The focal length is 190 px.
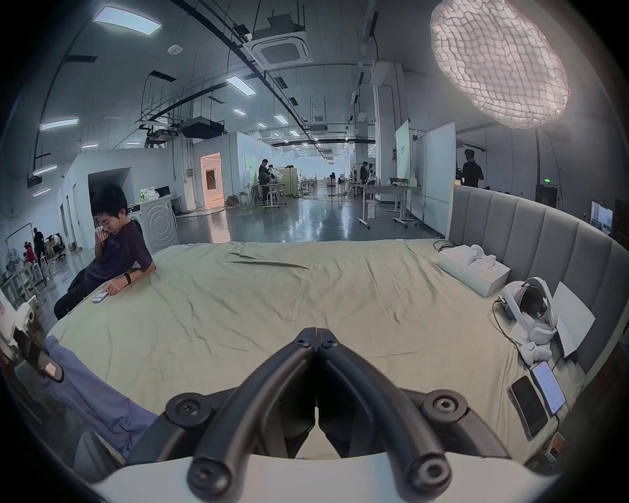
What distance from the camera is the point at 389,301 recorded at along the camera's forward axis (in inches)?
20.71

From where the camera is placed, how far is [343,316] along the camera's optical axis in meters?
0.481

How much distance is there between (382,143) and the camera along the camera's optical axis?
492.7cm

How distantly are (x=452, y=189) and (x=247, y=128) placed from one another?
25.992 ft

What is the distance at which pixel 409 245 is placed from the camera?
3.136 ft

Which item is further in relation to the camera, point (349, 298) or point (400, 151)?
point (400, 151)

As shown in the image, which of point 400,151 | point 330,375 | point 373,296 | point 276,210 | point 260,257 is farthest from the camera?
point 276,210

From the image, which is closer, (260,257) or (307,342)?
(307,342)

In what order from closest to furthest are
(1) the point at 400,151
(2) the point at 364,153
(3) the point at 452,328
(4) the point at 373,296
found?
(3) the point at 452,328 → (4) the point at 373,296 → (1) the point at 400,151 → (2) the point at 364,153

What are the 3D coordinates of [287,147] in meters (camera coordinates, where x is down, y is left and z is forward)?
(-3.985, 1.014, 6.409)

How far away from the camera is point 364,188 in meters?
2.903

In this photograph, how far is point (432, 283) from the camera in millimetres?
587

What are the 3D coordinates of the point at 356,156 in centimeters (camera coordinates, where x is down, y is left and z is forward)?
(-352.0, -157.9, 622.9)

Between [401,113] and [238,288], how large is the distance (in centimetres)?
664.9

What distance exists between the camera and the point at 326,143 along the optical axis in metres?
6.223

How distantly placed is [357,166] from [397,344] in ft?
22.538

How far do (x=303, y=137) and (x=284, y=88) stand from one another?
2.144 meters

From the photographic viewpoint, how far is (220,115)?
5334 mm

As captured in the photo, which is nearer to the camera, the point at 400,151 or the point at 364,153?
the point at 400,151

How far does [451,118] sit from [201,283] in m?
8.088

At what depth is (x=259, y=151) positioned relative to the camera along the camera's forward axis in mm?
6645

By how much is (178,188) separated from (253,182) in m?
3.127

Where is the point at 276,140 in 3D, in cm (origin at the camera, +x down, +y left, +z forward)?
(-449.9, 153.9, 663.1)
